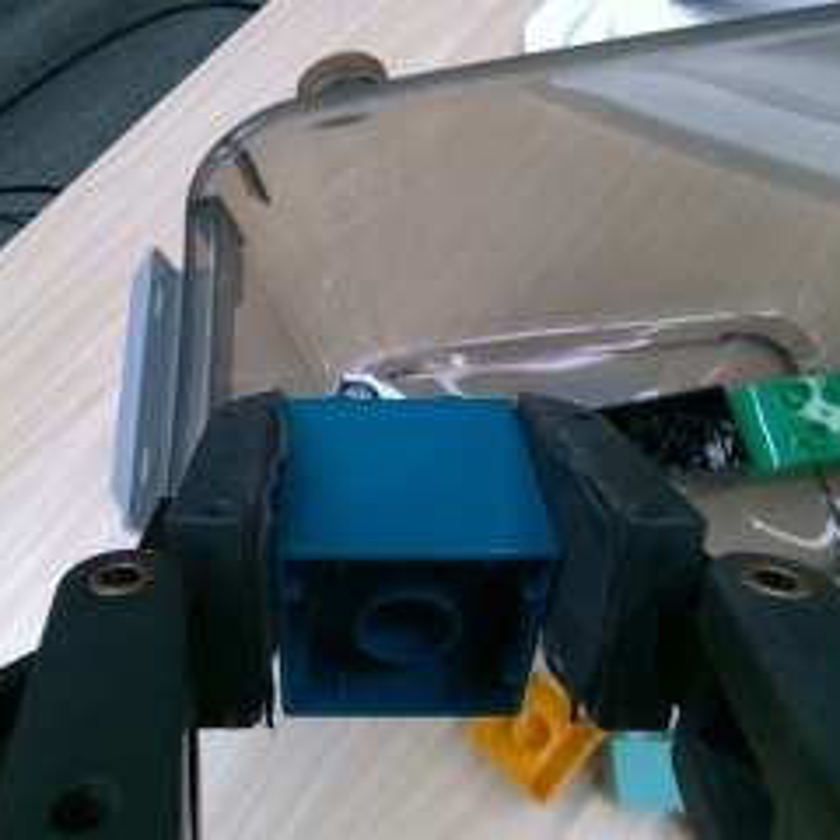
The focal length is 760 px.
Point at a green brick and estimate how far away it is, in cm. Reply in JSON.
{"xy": [813, 421], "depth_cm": 26.4}
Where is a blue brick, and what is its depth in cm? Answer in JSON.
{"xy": [400, 544], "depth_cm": 8.3}
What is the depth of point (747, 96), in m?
0.226
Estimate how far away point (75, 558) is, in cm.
32.4
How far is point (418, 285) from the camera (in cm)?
32.1
